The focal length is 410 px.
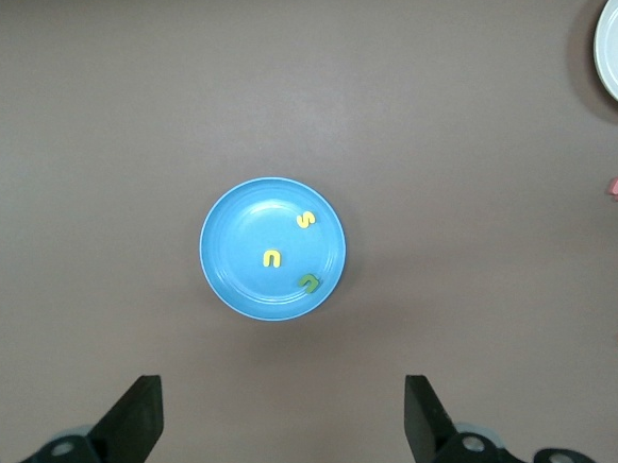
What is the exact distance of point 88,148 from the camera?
568 mm

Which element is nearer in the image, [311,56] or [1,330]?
[311,56]

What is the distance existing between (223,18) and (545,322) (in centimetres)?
62.0

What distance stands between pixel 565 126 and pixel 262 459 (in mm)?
650

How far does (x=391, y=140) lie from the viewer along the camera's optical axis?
56.5 cm

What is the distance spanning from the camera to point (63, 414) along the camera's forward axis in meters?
0.61

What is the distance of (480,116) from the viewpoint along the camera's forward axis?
561mm

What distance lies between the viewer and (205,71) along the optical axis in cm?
55.6

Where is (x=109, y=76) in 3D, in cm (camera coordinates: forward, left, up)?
(55.7, 27.3, 21.1)

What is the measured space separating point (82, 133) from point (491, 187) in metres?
0.57

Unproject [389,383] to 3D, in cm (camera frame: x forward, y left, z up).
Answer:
(60.5, -11.9, -22.4)

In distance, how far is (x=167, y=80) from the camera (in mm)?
557

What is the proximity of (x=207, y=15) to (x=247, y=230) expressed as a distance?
295mm

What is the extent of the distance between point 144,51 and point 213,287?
13.13 inches

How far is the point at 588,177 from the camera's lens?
22.42 inches

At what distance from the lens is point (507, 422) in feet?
2.00

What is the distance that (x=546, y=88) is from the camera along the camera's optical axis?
556 mm

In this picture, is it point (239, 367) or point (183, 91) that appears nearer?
point (183, 91)

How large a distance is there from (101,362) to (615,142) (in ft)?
2.61

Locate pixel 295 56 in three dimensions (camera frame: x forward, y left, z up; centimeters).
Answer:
(55.3, 1.9, 23.6)
